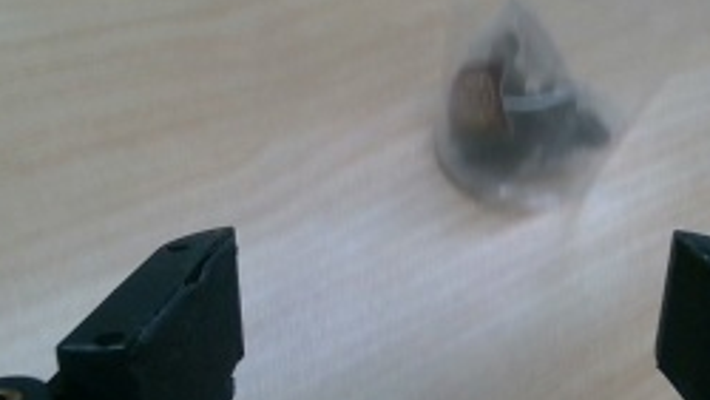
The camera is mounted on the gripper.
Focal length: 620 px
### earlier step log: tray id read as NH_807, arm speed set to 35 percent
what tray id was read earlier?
the tray id read earlier was NH_807.

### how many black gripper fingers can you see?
there are two black gripper fingers in view.

### What's the range from the camera to the spot at pixel <373, 174>? Use inches. A rough figure will do.
7 inches.

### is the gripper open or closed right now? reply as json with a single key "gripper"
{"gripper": "open"}

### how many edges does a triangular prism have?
nine edges

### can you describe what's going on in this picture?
a pale wood-grain surface fills the view, with a black finger at the lower left and another at the right edge. toward the upper right sits a blurry, see-through, roughly pointed bag-like thing with dark and brownish stuff inside. nothing is being held at the moment.

